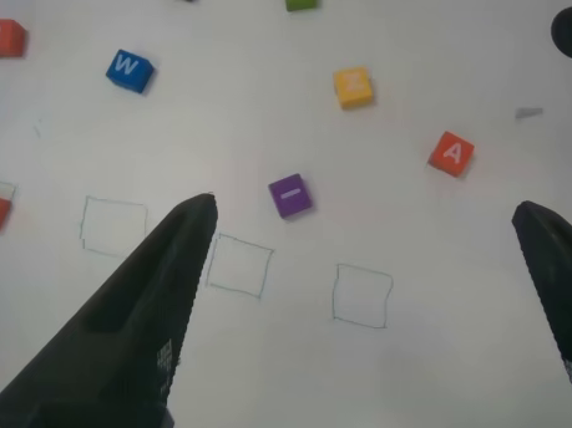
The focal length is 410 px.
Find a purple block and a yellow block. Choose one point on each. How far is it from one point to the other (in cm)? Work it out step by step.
Purple block: at (288, 190), depth: about 35.2 cm
Yellow block: at (352, 79), depth: about 36.8 cm
Gap across the image: about 11.8 cm
Depth gap = 36.8 - 35.2 = 1.6 cm
Total distance = sqrt(gap across the image^2 + depth gap^2) = sqrt(11.8^2 + 1.6^2) = 11.9 cm
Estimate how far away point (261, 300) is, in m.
0.353
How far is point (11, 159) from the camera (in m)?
0.370
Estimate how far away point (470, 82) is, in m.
0.387
